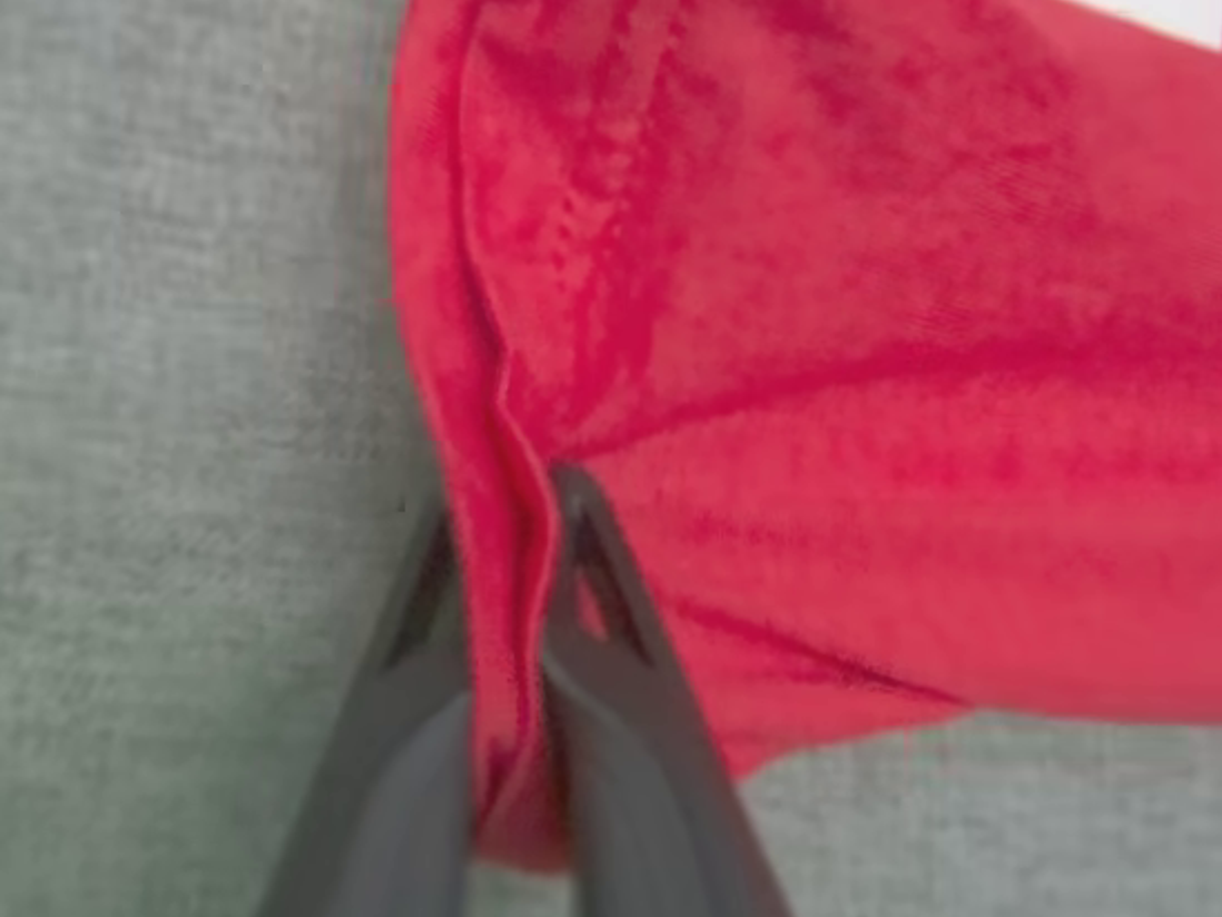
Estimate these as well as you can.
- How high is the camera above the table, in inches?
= 3.9
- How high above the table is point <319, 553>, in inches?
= 0.0
